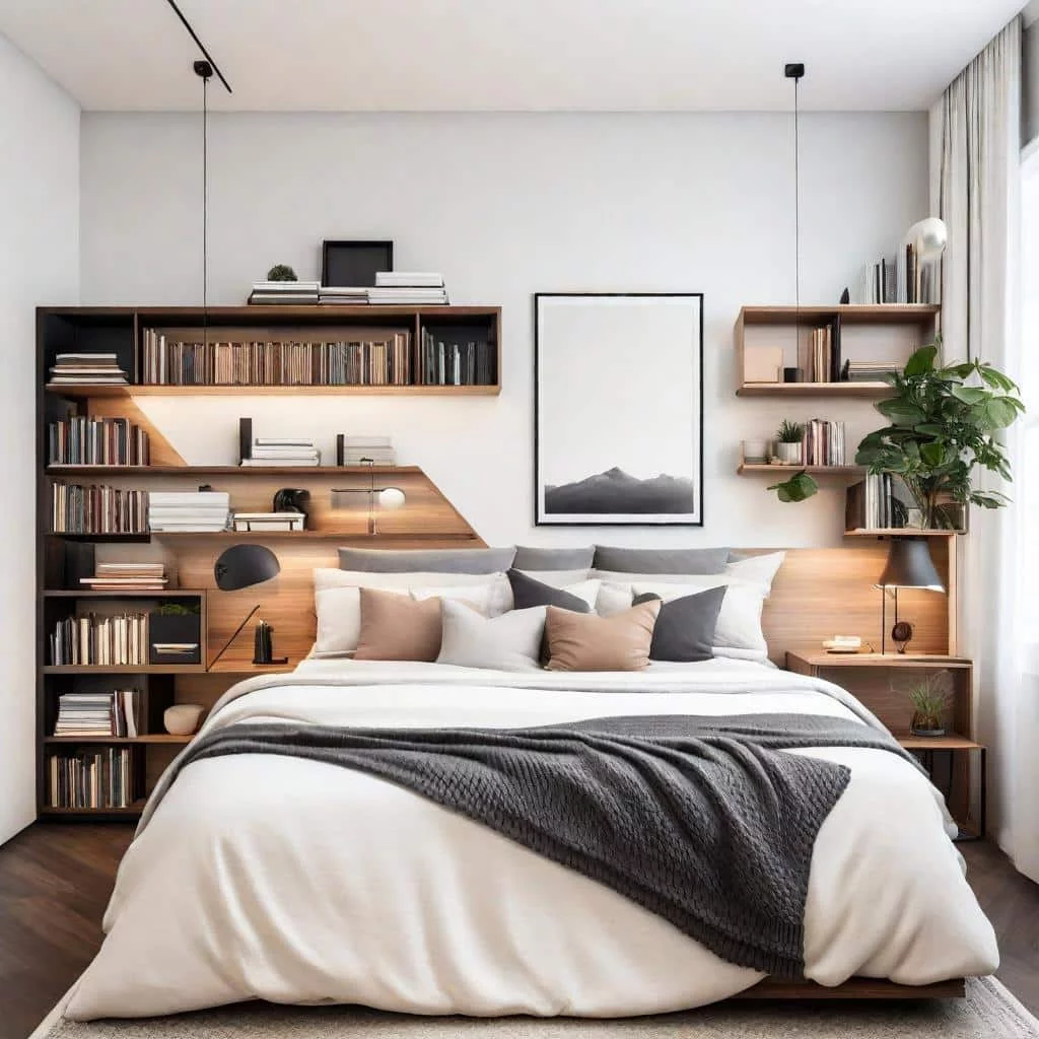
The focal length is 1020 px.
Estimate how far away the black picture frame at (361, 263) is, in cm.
464.1
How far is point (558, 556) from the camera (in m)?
4.516
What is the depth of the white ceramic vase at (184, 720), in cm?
435.2
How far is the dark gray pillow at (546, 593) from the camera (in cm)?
408.2
